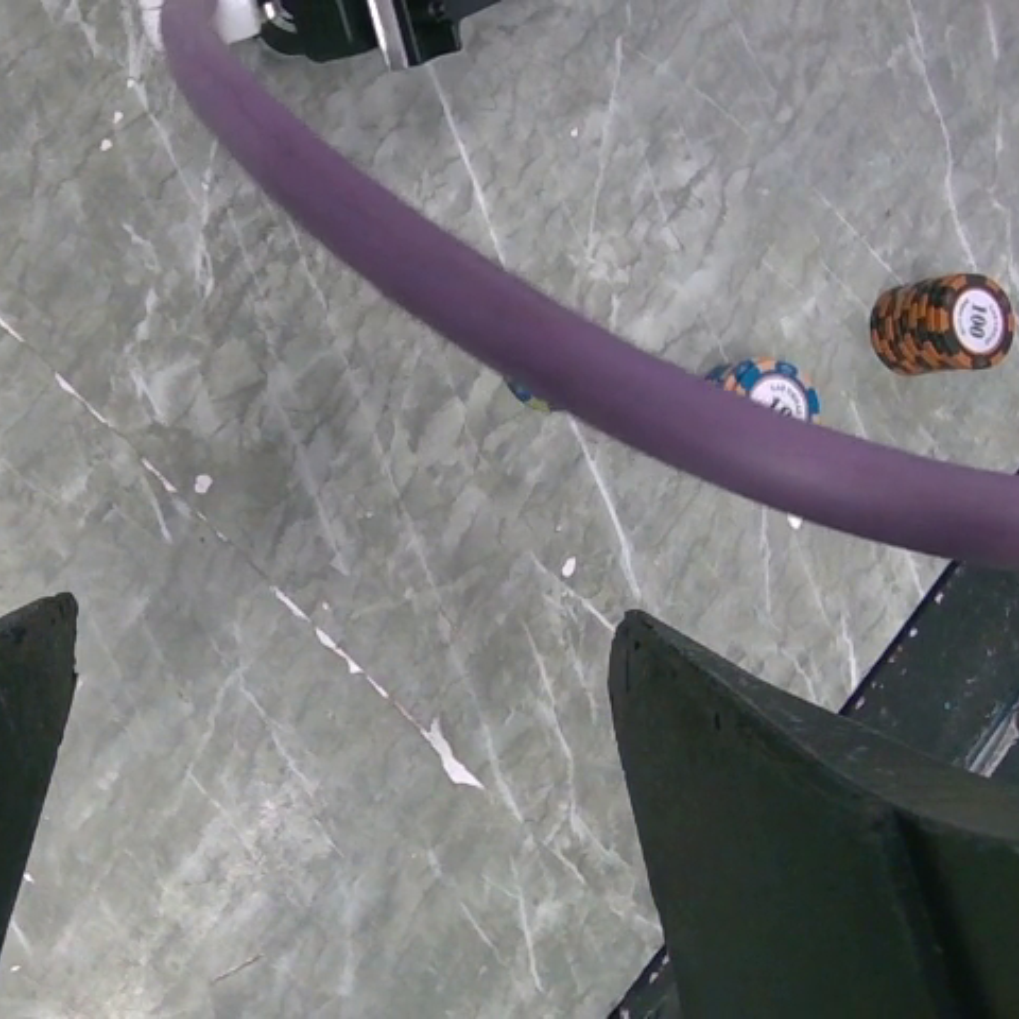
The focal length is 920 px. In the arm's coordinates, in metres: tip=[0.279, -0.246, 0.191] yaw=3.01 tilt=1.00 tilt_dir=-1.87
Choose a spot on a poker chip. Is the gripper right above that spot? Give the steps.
Poker chip: pixel (945, 319)
Where the gripper would land: (227, 609)
Error right in the picture ≈ 0.284 m
Error up in the picture ≈ 0.120 m
Picture right, in the arm's axes = (cos(yaw), sin(yaw)) = (cos(3.01), sin(3.01)) = (-0.991, 0.131)
Picture up, in the arm's axes = (-sin(yaw), cos(yaw)) = (-0.131, -0.991)
Move = error right * picture right + error up * picture up = 0.284 * (-0.991, 0.131) + 0.120 * (-0.131, -0.991) = (-0.297, -0.082) m
Goal = tip + move = (0.279, -0.246) + (-0.297, -0.082) = (-0.018, -0.328) m
Length of the move = sqrt((-0.297)^2 + (-0.082)^2) = 0.308 m
Lined up (within 0.02 m)? 0.308 >= 0.02, so no
